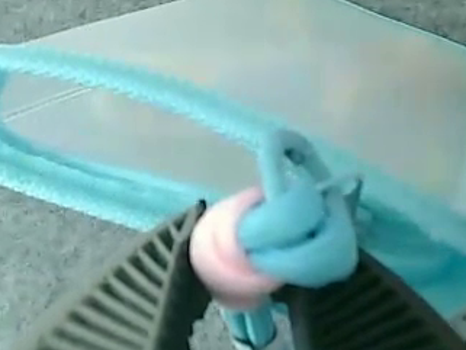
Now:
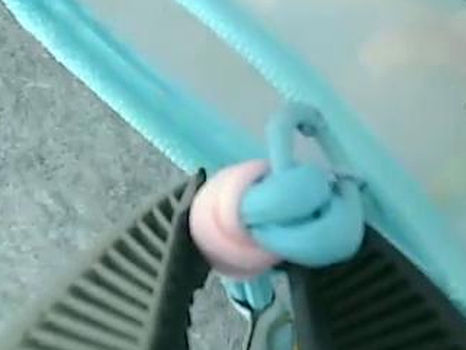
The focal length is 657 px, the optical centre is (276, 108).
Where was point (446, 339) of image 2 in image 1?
on the gripper
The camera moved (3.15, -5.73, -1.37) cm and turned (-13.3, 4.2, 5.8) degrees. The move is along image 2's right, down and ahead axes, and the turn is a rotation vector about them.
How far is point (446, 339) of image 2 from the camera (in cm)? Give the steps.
In image 1: it moves with the camera, so can't triangulate
Depth ≈ 8.6 cm
